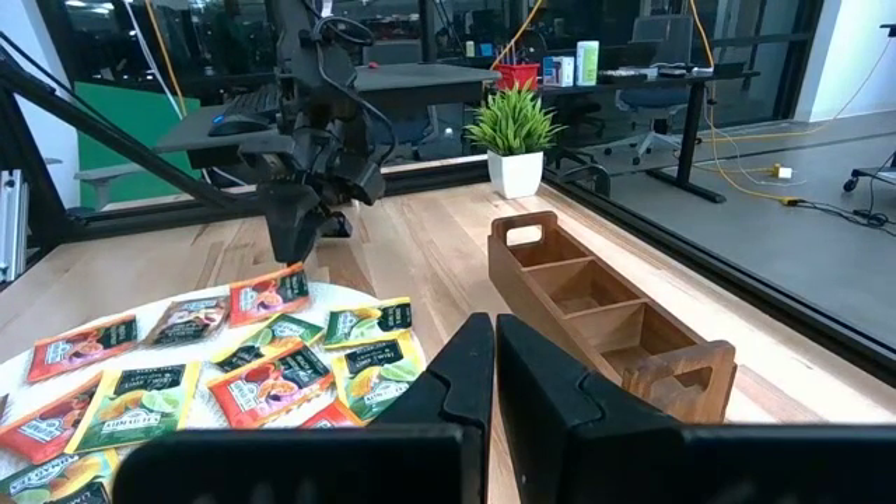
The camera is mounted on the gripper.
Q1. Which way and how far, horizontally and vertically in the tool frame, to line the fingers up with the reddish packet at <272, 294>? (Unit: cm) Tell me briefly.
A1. It's 19.6 cm left and 14.2 cm down.

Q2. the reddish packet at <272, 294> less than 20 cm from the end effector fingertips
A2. No.

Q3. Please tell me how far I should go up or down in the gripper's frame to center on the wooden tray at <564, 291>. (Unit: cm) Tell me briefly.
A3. It's 11.9 cm down.

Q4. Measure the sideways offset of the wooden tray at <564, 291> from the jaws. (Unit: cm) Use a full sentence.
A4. The side-to-side move that centers the gripper on the wooden tray is 8.7 cm right.

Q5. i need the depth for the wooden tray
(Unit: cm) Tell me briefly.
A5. The depth of the wooden tray is 40.7 cm.

